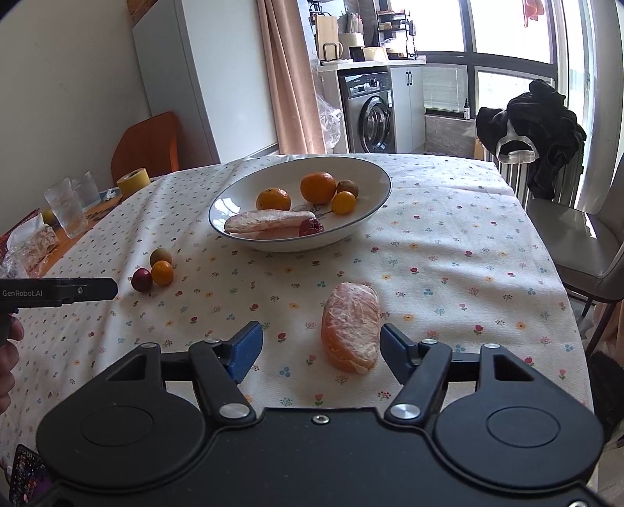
Question: what is distance of the white bowl near (373, 172) to the camera
Answer in inches.
Answer: ~13.3 inches

Question: How far into the scene is the peeled orange segment near (351, 325), counting from the camera? Answer in inches.
Answer: ~7.3 inches

Question: which of pixel (221, 375) and pixel (528, 162) does the camera see from farther away
Answer: pixel (528, 162)

Question: I'd like to know the distance between the white bowl near (373, 172) and the black garment near (534, 129). Answer in inches.
Answer: ~35.3 inches

